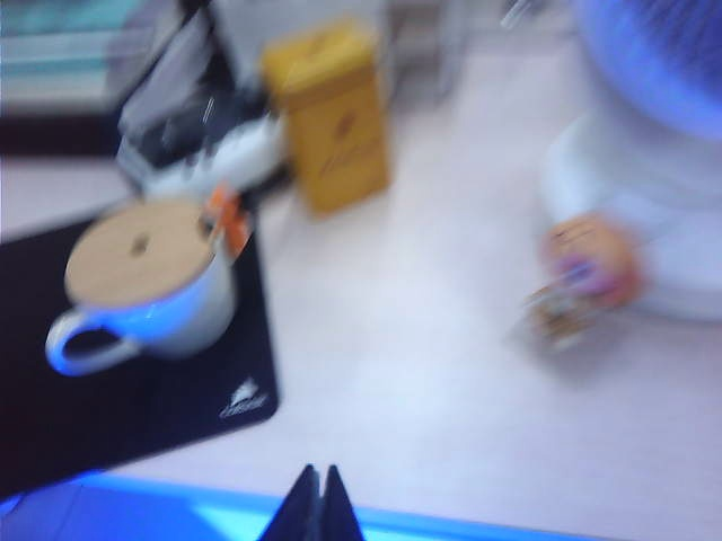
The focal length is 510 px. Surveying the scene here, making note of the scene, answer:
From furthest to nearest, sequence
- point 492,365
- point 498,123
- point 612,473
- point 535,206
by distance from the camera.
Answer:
point 498,123
point 535,206
point 492,365
point 612,473

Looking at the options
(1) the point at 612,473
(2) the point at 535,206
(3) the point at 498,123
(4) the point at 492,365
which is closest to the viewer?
(1) the point at 612,473

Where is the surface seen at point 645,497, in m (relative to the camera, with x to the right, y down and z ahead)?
(0.157, 0.129, 0.290)

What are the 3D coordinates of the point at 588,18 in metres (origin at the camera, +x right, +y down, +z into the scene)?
(0.111, -0.126, 0.259)

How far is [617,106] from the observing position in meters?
0.357

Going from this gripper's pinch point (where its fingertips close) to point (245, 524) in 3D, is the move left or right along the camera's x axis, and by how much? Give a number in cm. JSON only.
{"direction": "left", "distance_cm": 6.6}

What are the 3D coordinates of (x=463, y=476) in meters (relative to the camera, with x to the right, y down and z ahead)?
(0.058, 0.125, 0.310)

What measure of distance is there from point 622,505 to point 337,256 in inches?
10.50

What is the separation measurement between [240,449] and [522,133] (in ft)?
1.260

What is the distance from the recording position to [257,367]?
14.75 inches

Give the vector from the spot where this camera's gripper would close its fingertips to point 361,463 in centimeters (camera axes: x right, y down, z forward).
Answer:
(0.5, 8.5, 22.7)

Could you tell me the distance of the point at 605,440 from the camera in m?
0.312

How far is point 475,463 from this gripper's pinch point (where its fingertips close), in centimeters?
24.5

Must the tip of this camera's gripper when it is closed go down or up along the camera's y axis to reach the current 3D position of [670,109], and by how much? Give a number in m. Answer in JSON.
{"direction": "up", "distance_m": 0.115}

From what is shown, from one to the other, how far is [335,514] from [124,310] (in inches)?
11.03

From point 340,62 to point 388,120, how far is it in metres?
0.180

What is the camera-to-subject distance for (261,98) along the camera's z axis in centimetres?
50.5

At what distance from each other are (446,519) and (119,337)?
281mm

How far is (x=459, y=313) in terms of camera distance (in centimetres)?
38.4

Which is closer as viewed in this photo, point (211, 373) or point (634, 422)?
point (634, 422)

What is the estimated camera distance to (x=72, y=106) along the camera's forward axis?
560mm

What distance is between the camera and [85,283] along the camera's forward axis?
1.103ft

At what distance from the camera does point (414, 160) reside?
503 millimetres

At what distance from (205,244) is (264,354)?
9.4 centimetres

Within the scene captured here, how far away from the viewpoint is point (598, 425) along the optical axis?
31.8cm

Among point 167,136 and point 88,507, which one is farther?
point 167,136

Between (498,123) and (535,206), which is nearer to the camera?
(535,206)
